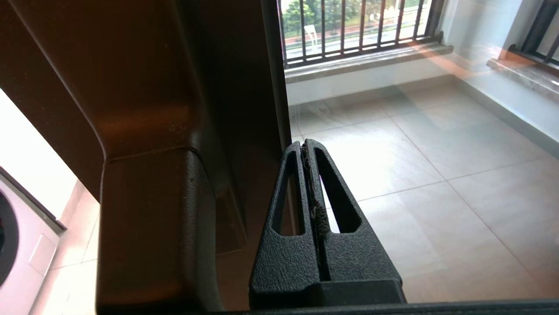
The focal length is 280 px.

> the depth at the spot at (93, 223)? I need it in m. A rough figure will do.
It's 1.3 metres away.
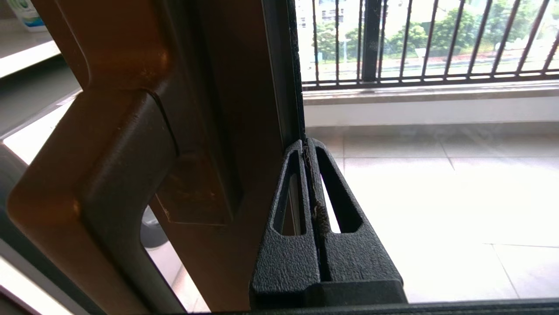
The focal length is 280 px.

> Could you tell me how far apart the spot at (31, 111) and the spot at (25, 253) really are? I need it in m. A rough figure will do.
About 0.3 metres, straight-line.
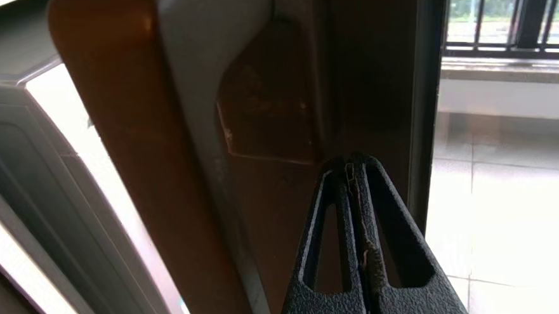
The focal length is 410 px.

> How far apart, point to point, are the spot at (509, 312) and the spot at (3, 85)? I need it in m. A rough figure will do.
Just about 1.2 metres.
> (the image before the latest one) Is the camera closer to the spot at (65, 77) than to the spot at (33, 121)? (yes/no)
No
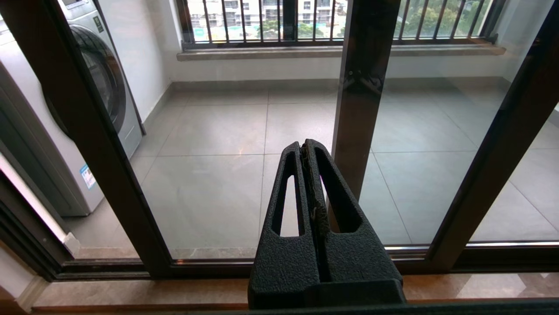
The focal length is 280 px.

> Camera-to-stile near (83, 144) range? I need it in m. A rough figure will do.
It's roughly 0.6 metres from the lens.
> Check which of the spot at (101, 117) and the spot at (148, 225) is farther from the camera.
the spot at (148, 225)
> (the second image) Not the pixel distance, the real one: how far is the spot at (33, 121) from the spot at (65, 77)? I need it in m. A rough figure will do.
approx 0.2 metres
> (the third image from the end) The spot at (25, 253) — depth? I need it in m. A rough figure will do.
0.6 metres.
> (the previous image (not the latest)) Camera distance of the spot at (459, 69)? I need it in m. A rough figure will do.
Roughly 1.6 metres.
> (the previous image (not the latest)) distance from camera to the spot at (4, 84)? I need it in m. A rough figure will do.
That's 0.6 metres.
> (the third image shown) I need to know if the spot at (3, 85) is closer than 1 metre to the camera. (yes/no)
Yes
